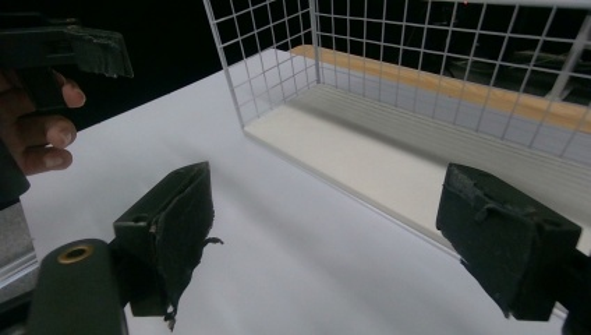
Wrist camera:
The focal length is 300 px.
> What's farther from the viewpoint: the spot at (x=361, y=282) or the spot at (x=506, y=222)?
spot at (x=361, y=282)
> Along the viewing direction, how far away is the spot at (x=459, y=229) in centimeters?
8.7
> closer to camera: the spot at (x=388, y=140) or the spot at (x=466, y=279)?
spot at (x=466, y=279)
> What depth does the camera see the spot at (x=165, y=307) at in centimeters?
6.7
